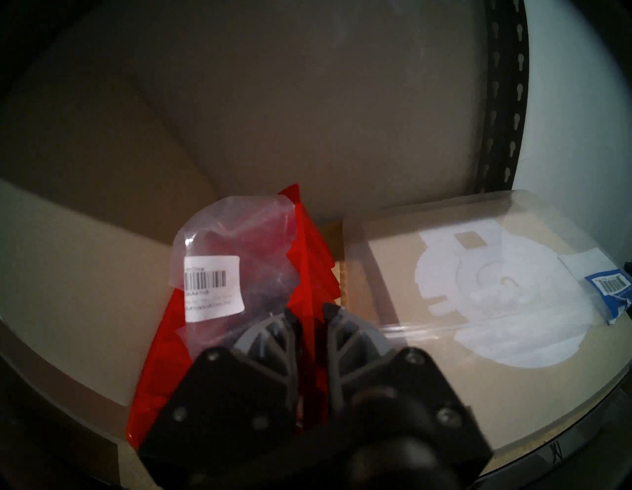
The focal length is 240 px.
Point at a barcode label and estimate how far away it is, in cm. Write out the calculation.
Position in the image: (191, 281)
Edge pixels: (184, 281), (225, 279)
Size in pixels = √((225 - 184)² + (281 - 279)²) = 41 px
Actual size ≈ 2.2 cm
Distance from the camera = focal length · actual size / size in pixels = 240 · 2.2 / 41 = 12.9 cm
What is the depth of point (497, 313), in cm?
14.3
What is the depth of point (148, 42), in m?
0.20
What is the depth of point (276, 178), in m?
0.32
